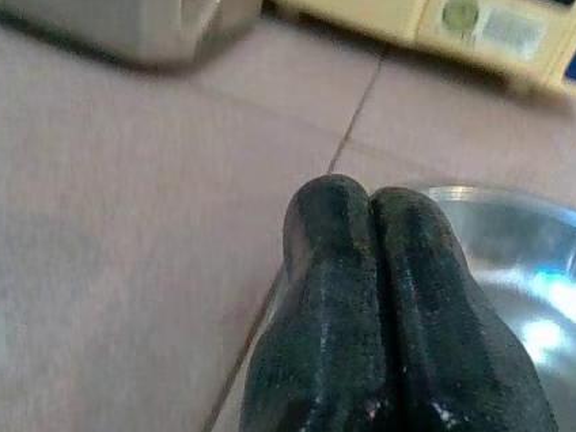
Q: From the camera, how far is the spot at column 79, row 79?
A. 25 centimeters
B. 12 centimeters
A: A
Q: How far away from the viewer does the spot at column 60, row 242 sit?
A. 11 centimeters
B. 6 centimeters
C. 17 centimeters
A: C
Q: What distance is the spot at column 381, row 101 from the camera at?
A. 29 centimeters
B. 43 centimeters
A: A
Q: If I'm looking through this camera, how far away is the spot at column 53, row 296?
A. 16 centimeters
B. 25 centimeters
C. 41 centimeters
A: A
Q: Checking: how far is the spot at column 219, row 394 from my camera right now?
A. 15 centimeters
B. 7 centimeters
A: A
Q: Estimate the distance between the camera and the spot at column 189, row 344.
A. 11 centimeters
B. 16 centimeters
A: B
Q: distance from camera to the spot at column 281, row 186?
A. 22 centimeters
B. 12 centimeters
C. 6 centimeters
D. 41 centimeters
A: A
